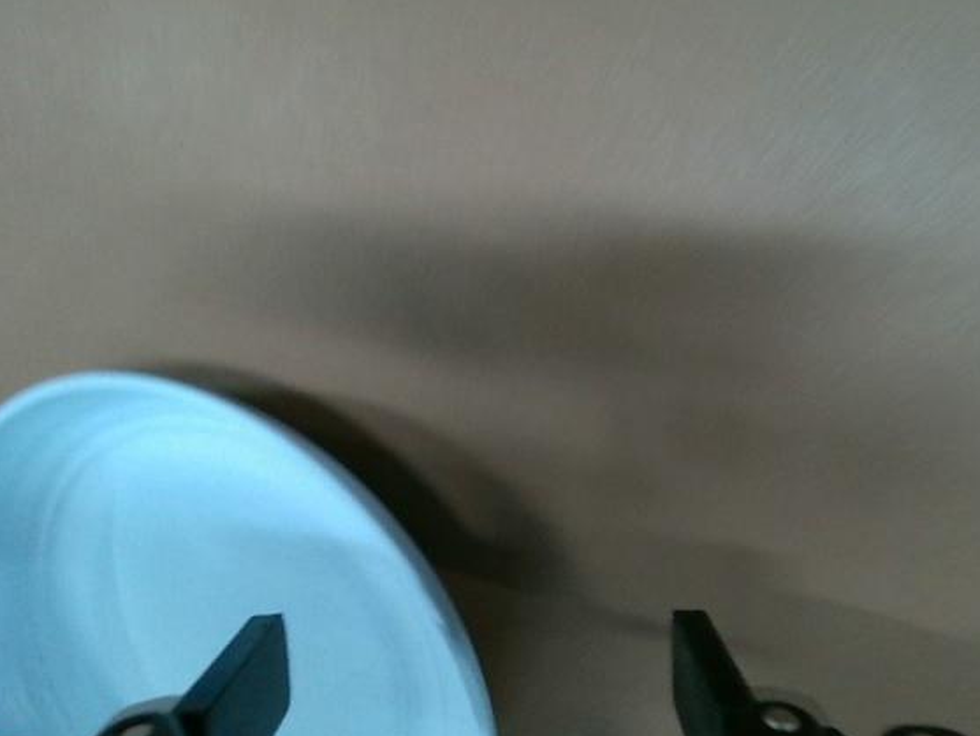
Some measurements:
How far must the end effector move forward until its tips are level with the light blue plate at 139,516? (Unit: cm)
5.7 centimetres
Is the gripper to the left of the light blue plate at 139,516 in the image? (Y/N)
N
